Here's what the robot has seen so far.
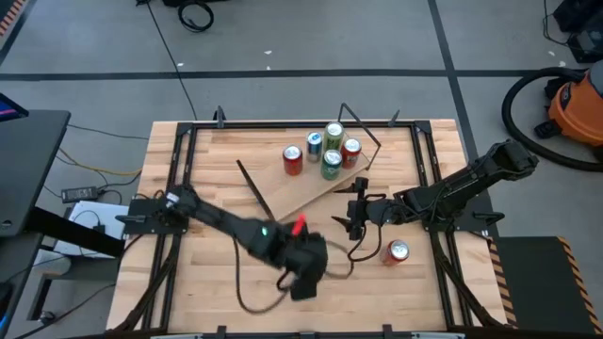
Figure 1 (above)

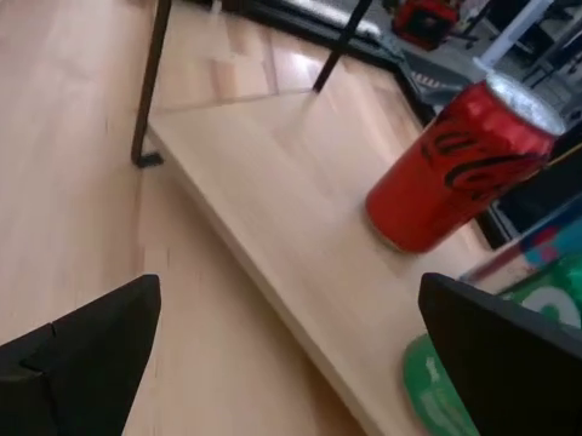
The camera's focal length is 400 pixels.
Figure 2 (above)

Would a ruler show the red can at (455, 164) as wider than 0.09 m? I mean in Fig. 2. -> no
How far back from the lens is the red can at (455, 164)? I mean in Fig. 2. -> Estimated at 0.25 m.
